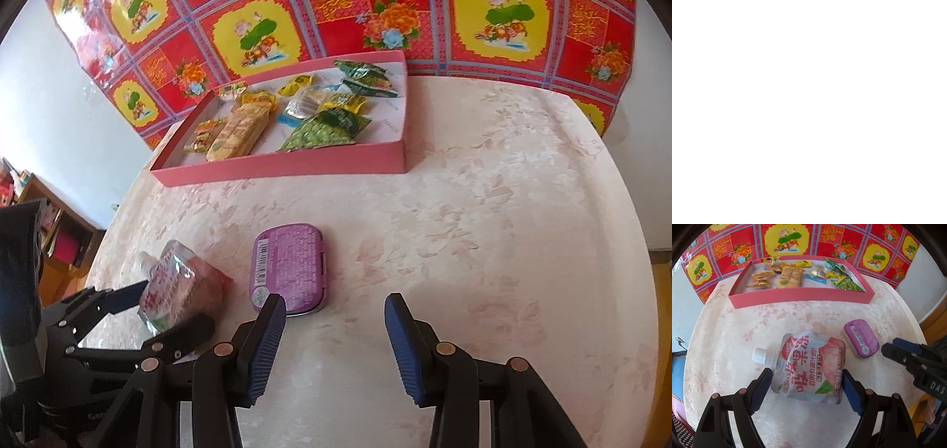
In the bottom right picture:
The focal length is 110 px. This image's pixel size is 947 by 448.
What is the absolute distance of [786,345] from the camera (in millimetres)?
109

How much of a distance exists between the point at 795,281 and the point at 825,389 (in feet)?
0.57

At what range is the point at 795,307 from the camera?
0.544 feet

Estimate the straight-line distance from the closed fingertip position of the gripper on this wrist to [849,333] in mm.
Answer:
77

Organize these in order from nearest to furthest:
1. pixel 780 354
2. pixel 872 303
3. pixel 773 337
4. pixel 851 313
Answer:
pixel 780 354
pixel 773 337
pixel 851 313
pixel 872 303

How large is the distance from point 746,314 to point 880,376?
0.783 feet

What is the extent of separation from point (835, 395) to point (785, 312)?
13.4 cm

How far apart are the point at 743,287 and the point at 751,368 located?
17.8cm

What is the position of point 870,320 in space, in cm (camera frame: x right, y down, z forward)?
(12.6, -4.1, 17.1)

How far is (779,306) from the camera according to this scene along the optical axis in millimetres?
165

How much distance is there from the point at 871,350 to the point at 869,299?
0.12 m

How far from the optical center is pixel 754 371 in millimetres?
117

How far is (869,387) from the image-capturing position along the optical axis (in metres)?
0.12

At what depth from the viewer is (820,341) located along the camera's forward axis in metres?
0.11

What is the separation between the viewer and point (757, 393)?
0.236 feet

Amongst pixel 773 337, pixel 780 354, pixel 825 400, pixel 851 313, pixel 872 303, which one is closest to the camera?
pixel 825 400

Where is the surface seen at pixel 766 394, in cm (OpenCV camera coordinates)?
(-4.5, 6.2, 10.7)

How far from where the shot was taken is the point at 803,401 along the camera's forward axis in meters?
0.11

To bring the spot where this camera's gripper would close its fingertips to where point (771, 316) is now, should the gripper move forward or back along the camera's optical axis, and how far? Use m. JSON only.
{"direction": "forward", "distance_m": 0.024}

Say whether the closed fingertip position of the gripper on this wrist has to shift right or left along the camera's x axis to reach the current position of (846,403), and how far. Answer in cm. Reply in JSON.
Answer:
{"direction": "right", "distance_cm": 5.1}

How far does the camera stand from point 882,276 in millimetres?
276

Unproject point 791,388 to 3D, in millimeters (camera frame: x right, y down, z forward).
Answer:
(-12, 41, 85)

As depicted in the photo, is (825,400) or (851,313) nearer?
(825,400)

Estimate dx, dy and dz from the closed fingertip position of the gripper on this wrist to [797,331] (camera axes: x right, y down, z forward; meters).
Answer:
(-0.010, -0.049, 0.016)

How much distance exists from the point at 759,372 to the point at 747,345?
0.138 feet

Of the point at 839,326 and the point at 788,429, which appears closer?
the point at 788,429
